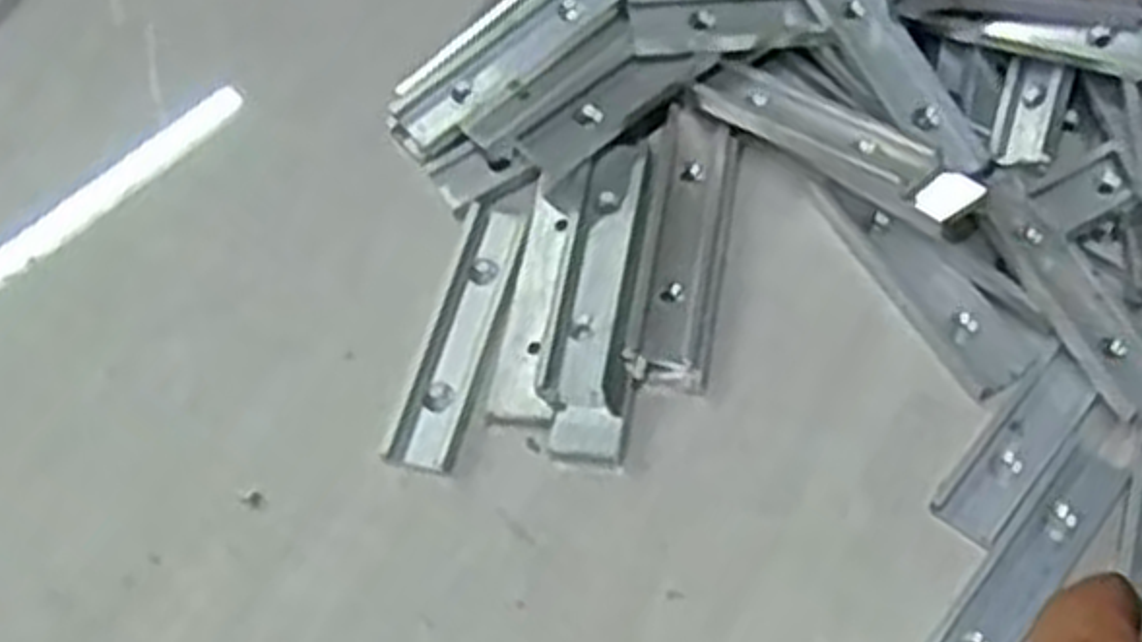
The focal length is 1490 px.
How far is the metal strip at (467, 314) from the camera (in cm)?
40.1
